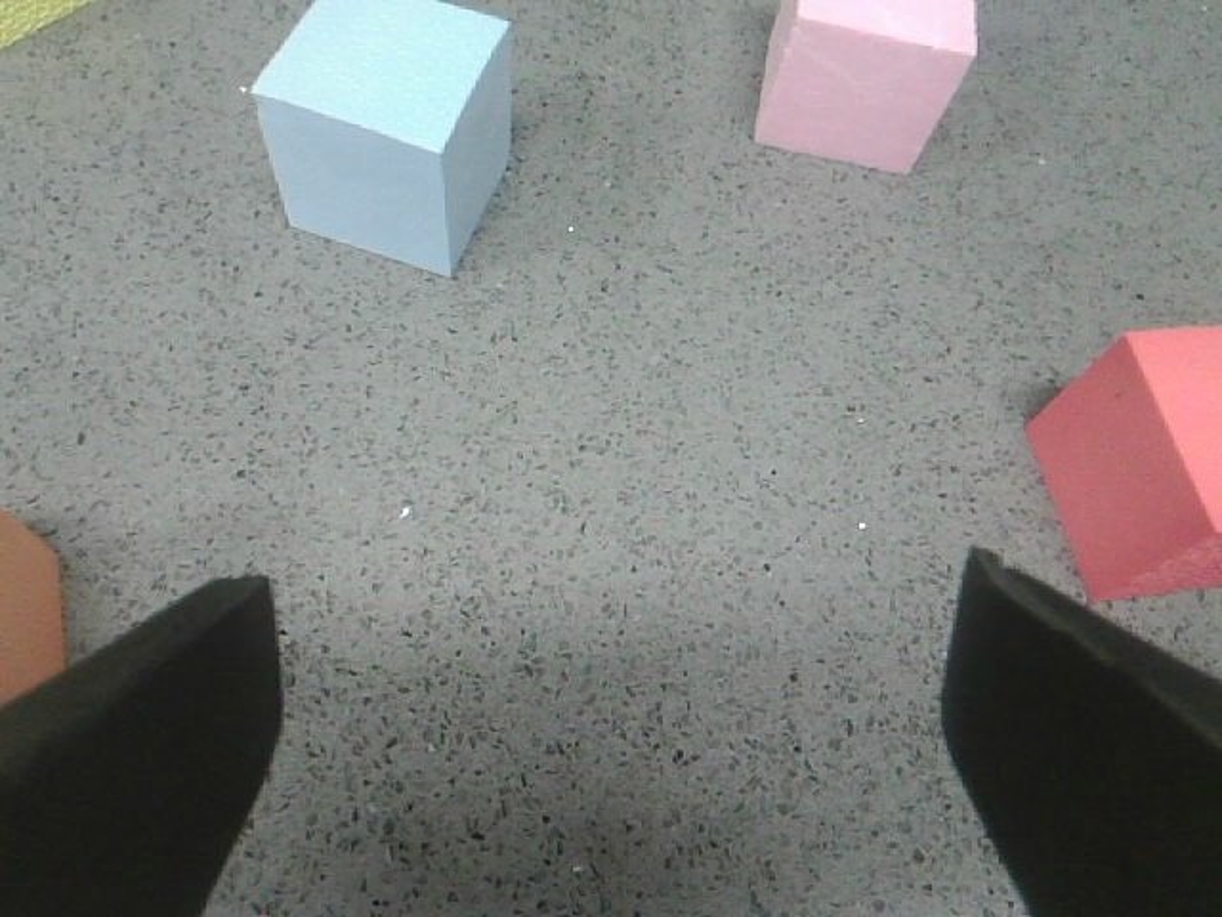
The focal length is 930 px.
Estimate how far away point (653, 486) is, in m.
0.295
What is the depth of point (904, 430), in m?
0.315
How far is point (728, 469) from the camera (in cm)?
30.1
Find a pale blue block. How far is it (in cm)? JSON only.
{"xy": [384, 94], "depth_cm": 28.0}
